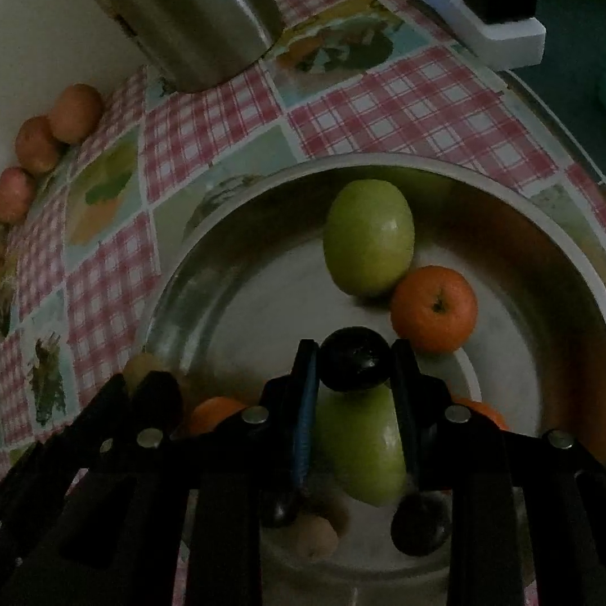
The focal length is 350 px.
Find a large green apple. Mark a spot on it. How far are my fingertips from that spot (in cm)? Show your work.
Where the fingertips would meet: at (353, 356), depth ≈ 12.9 cm
Large green apple: at (369, 237), depth ≈ 13.6 cm
Forward = object depth − fingertip depth = 13.6 − 12.9 = 0.7 cm
Right of the fingertips ≈ 0.6 cm
Down from the fingertips ≈ -4.6 cm
Straight-line distance = √(forward² + right² + down²) = √(0.7² + 0.6² + (-4.6)²) = 4.7 cm
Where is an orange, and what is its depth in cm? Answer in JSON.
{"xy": [434, 308], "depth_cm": 12.9}
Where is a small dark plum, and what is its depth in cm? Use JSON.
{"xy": [357, 358], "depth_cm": 11.1}
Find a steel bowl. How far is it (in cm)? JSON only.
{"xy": [566, 268], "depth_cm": 11.9}
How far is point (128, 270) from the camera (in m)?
0.21
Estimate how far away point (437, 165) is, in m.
0.14
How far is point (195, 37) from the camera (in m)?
0.21
